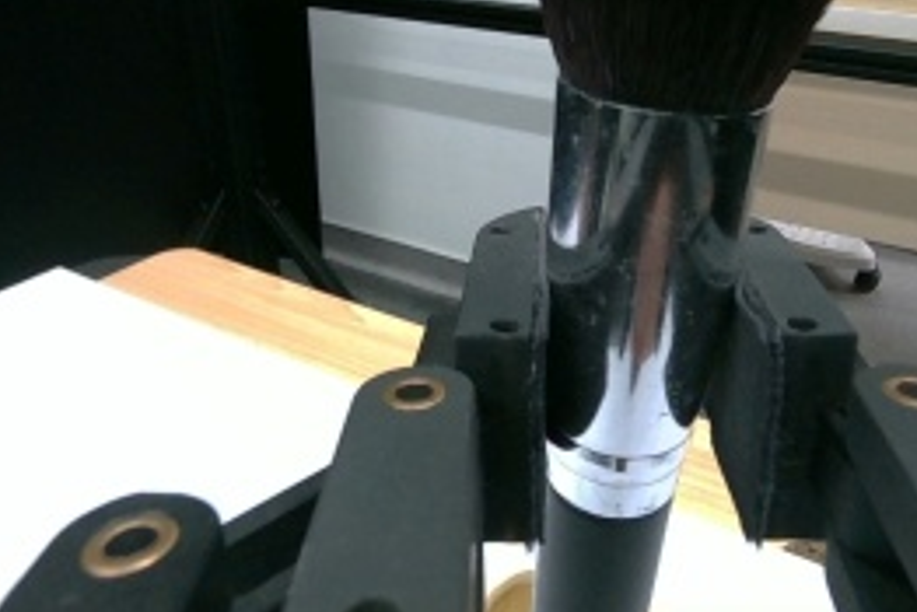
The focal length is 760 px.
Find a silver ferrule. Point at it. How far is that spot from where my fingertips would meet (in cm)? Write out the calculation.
Where the fingertips would meet: at (618, 271), depth ≈ 11.2 cm
Silver ferrule: at (649, 183), depth ≈ 7.5 cm
Forward = object depth − fingertip depth = 7.5 − 11.2 = -3.7 cm
Right of the fingertips ≈ 0.0 cm
Down from the fingertips ≈ -1.1 cm
Distance = √(forward² + right² + down²) = √((-3.7)² + 0.0² + (-1.1)²) = 3.9 cm
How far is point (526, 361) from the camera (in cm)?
7.7
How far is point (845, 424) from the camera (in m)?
0.074
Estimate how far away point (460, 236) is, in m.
1.742
